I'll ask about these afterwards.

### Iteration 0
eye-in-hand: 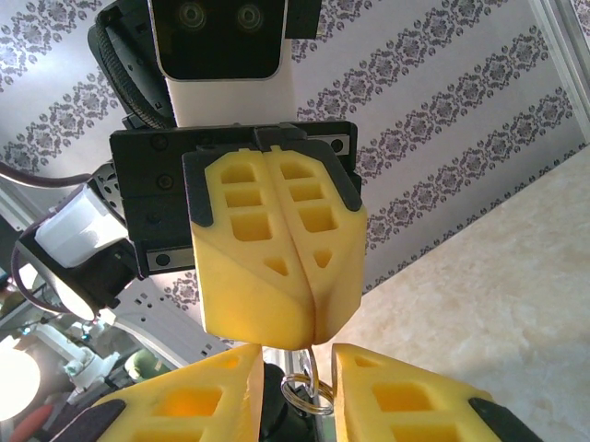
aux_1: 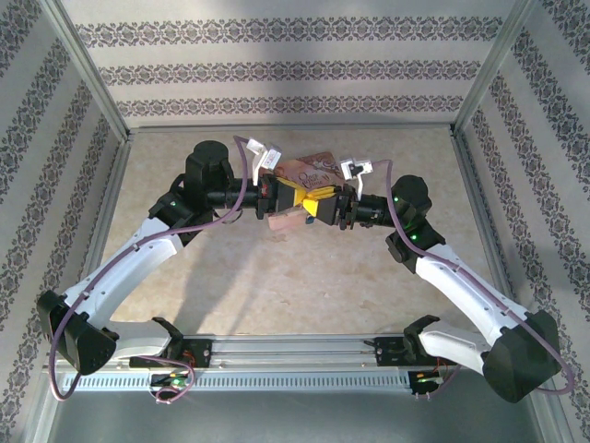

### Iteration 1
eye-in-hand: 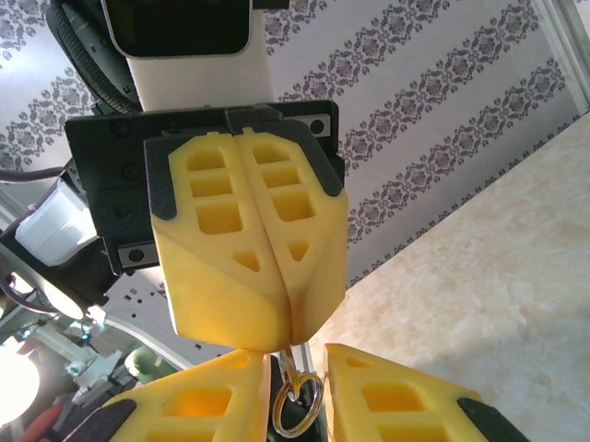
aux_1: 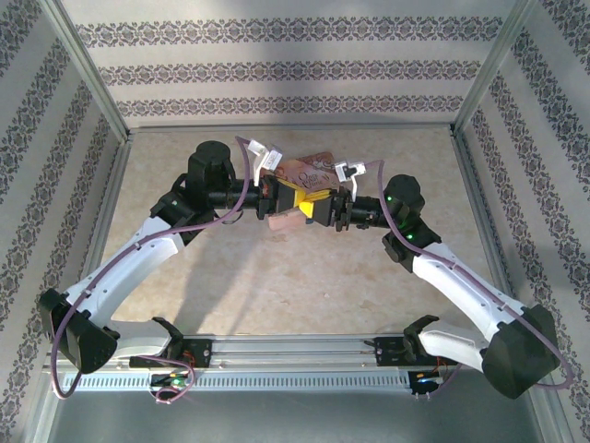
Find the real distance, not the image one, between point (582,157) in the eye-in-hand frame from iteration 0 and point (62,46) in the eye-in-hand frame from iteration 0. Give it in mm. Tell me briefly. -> About 952 mm apart.
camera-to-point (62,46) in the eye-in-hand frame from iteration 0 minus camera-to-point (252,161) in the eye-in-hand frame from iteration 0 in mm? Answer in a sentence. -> It's 506 mm deeper.
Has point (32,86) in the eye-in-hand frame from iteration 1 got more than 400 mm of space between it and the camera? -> yep
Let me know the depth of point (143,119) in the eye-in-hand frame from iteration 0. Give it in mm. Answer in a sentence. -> That's 214 mm.
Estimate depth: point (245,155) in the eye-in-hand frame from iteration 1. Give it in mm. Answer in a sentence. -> The depth is 104 mm.
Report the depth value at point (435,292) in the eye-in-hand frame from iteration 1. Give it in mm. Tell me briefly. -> About 570 mm.
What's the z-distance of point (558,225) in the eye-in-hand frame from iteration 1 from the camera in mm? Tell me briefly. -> Approximately 508 mm.
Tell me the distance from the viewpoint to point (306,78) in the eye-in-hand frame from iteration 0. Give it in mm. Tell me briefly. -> 677 mm from the camera.
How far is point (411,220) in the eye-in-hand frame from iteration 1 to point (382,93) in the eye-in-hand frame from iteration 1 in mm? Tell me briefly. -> Roughly 272 mm in a straight line.
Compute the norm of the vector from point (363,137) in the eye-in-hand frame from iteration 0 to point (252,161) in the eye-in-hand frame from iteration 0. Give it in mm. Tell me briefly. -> 639 mm or so.
